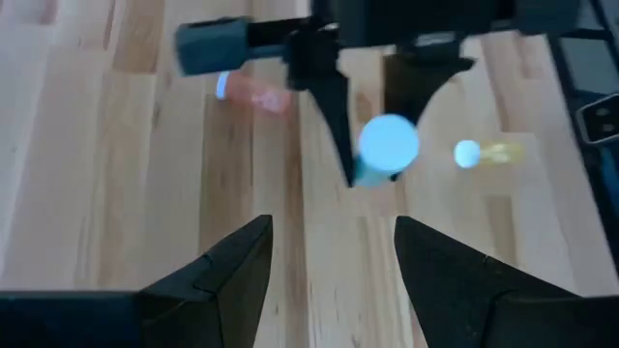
**With pixel x increasing to the right, is the white cap located at (467, 151)'s x-coordinate minus the image centre's x negative or positive?**
Positive.

**In the camera view, is neither 'the gripper is right of the pink-orange bottle located at (242, 90)' nor 'the pink-orange bottle located at (242, 90) is left of the gripper' false?**
Yes.

**If the pink-orange bottle located at (242, 90) and the white cap located at (467, 151) traded places, would the white cap located at (467, 151) then be on the right or left of the pink-orange bottle located at (242, 90) in the photo?**
Left.

